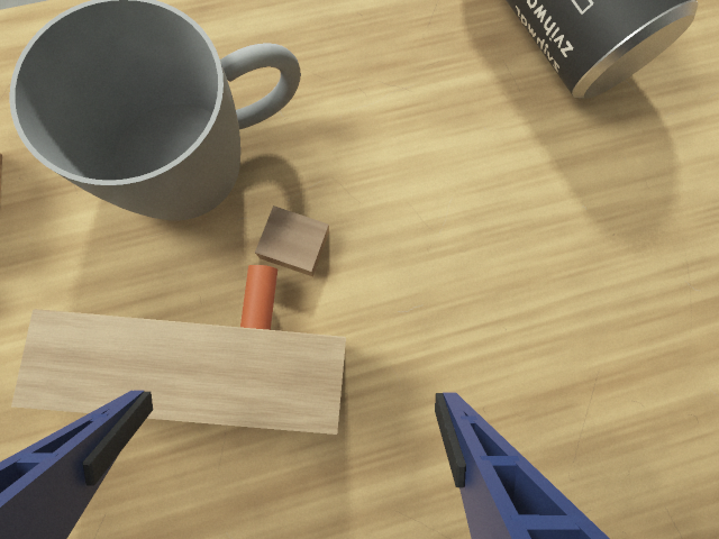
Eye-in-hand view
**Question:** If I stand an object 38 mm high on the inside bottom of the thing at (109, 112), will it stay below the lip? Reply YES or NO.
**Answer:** YES.

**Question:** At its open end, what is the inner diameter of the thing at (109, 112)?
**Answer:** 80 mm.

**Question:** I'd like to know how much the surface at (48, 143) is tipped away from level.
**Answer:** 88 degrees.

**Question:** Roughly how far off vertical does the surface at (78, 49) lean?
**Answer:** 2 degrees.

